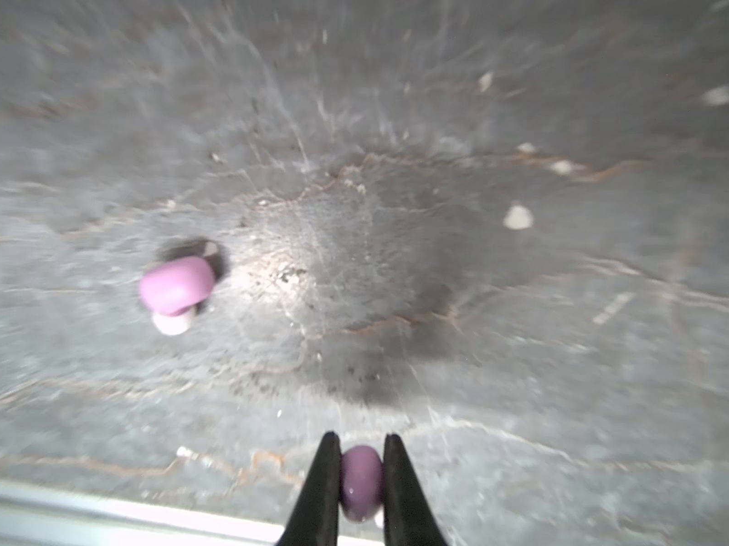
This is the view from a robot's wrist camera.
[request] Depth reading at the floor at (559, 331)? No need to be exact. Write numbers in words.
[reply] One hundred six millimetres.
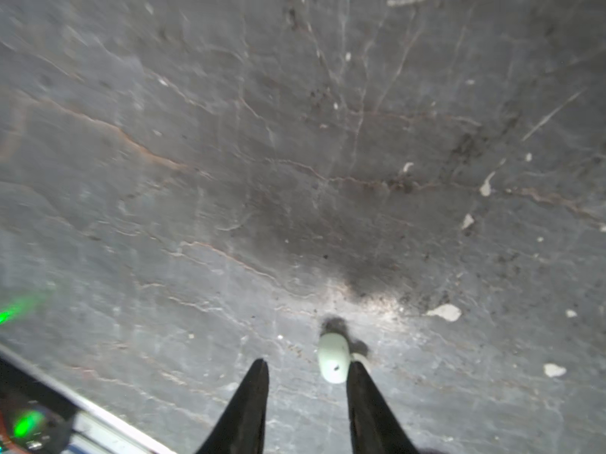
[request] Depth reading at the table at (315, 157)? No need to be exact. Write numbers in words.
[reply] Ninety-nine millimetres.
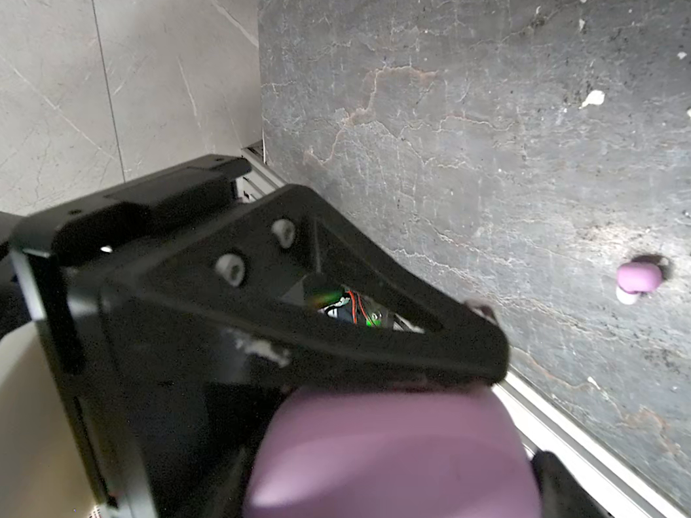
[request] Depth reading at the pink case at (392, 492)? No need to be exact. Write numbers in words.
[reply] Eighty-four millimetres.
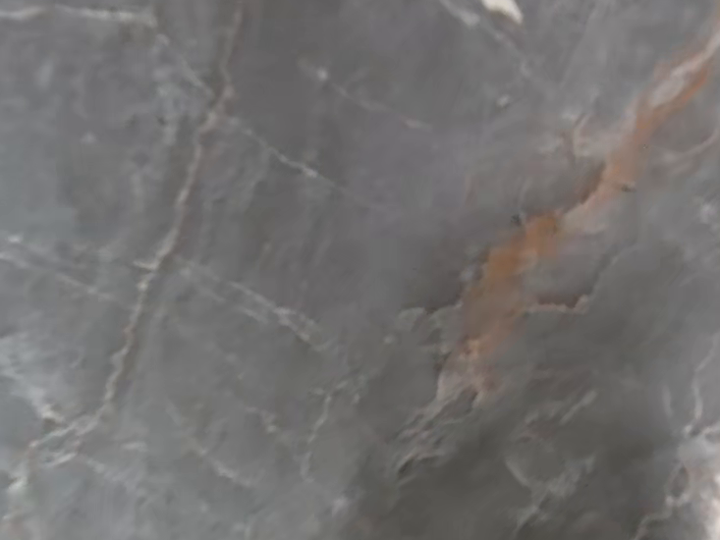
[request] Depth reading at point (420, 96)? No need to be exact. Write numbers in words.
[reply] Ninety-three millimetres.
